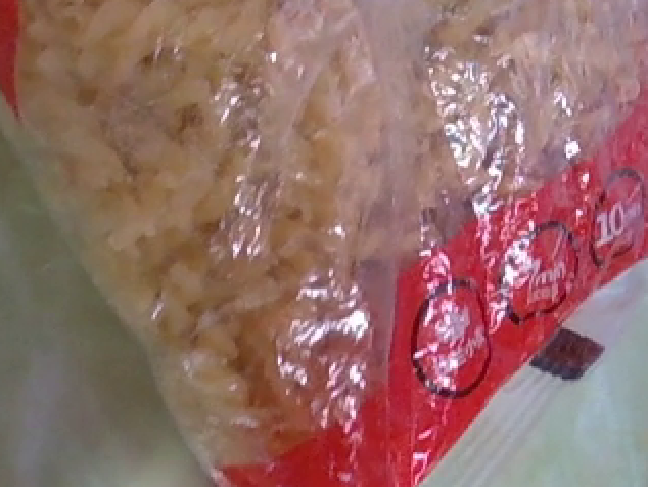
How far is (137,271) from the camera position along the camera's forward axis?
0.350ft

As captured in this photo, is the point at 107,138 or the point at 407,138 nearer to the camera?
the point at 107,138

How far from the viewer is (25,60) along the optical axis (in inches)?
4.00

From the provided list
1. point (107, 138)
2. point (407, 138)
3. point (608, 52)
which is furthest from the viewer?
point (608, 52)

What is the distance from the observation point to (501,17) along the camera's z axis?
0.15 m

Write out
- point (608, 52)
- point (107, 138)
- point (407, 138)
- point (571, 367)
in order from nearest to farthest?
point (107, 138) → point (407, 138) → point (608, 52) → point (571, 367)

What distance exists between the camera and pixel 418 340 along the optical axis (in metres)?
0.14

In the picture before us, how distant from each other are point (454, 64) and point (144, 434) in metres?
0.08

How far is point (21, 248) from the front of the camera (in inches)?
4.72

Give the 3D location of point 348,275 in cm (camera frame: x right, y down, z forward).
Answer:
(0.4, 0.5, 12.6)

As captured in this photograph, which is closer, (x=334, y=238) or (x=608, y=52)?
(x=334, y=238)

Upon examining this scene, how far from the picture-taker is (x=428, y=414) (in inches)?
5.70

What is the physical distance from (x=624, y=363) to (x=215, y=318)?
16.3 centimetres

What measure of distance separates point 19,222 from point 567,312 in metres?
0.11

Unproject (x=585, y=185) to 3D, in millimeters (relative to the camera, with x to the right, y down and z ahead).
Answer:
(53, -12, 168)

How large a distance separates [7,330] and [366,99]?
0.215 ft

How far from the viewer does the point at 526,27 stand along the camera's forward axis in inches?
6.00

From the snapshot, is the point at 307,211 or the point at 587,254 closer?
the point at 307,211

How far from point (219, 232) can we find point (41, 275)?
0.105 ft

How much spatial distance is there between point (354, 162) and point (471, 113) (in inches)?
1.17

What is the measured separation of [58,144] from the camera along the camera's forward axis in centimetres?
10.4

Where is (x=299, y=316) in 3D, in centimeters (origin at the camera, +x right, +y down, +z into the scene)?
(-0.4, 1.1, 11.9)

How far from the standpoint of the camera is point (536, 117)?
156mm
